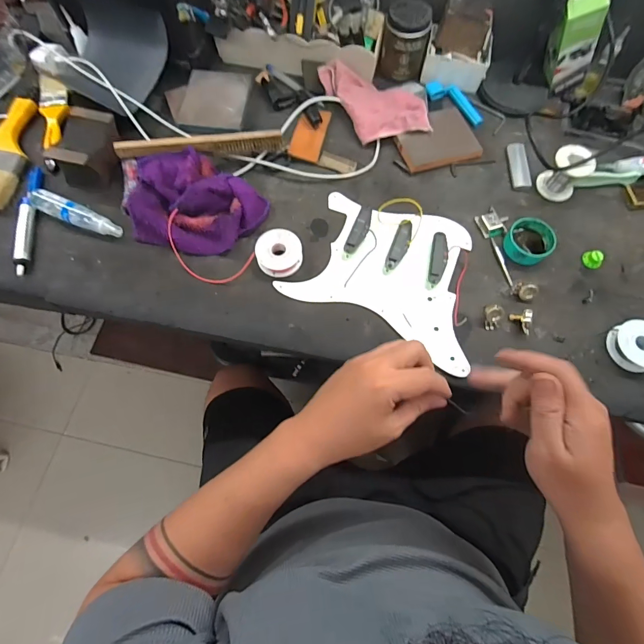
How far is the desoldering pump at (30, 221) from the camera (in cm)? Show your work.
Endpoints: (35, 166), (18, 276)
Real size ~ 15.8 cm
Size in pixels = sqrt((35 - 18)**2 + (276 - 166)**2) = 111 px
Focal length ~ 380 px
Distance from the camera = focal length * real size / size in pixels = 380 * 15.8 / 111 = 54.1 cm
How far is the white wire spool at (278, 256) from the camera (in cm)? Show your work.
Endpoints: (278, 228), (278, 278)
Real size ~ 6.8 cm
Size in pixels = 278 - 228 = 50 px
Distance from the camera = focal length * real size / size in pixels = 380 * 6.8 / 50 = 51.7 cm
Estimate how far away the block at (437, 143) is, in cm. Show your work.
Endpoints: (398, 151), (472, 131)
Real size ~ 12.2 cm
Size in pixels = sqrt((472 - 398)**2 + (151 - 131)**2) = 77 px
Distance from the camera = focal length * real size / size in pixels = 380 * 12.2 / 77 = 60.2 cm
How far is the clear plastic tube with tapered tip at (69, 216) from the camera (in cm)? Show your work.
Endpoints: (29, 195), (122, 235)
Real size ~ 14.3 cm
Size in pixels = sqrt((122 - 29)**2 + (235 - 195)**2) = 101 px
Distance from the camera = focal length * real size / size in pixels = 380 * 14.3 / 101 = 53.8 cm
